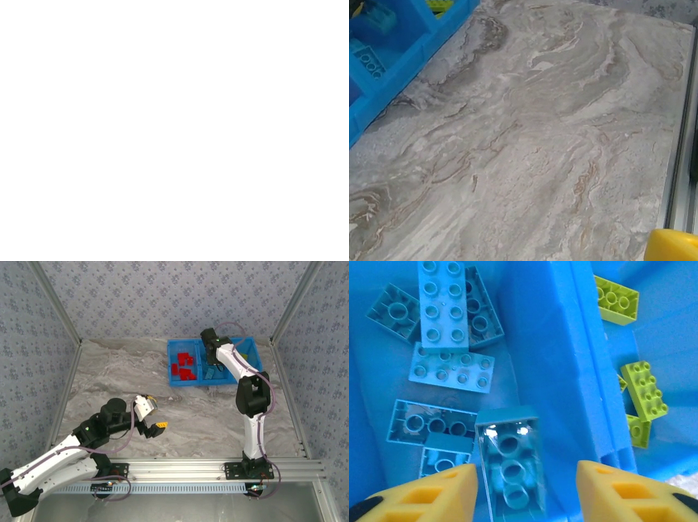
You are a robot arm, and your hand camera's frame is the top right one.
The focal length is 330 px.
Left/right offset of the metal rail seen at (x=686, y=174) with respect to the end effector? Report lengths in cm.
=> Right 23.8 centimetres.
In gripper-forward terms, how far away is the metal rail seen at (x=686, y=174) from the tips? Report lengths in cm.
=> Roughly 25.4 centimetres.
